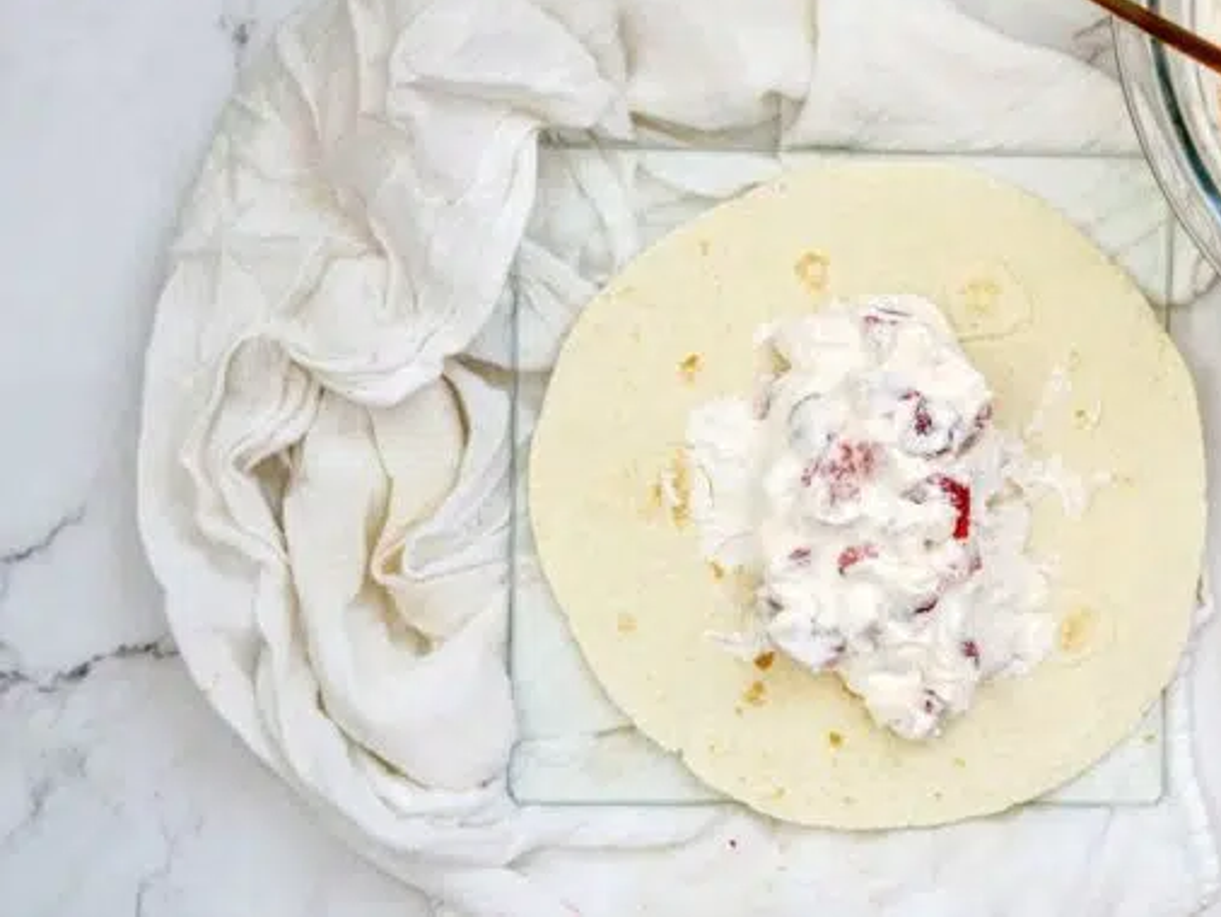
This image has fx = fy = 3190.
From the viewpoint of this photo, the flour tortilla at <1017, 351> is 97.2 centimetres away.
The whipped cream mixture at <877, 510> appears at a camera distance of 93.4 centimetres.
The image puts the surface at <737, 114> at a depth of 97.4 centimetres.
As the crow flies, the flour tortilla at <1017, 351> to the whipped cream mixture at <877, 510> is 7.4 centimetres.
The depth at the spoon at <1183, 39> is 89.4 centimetres.
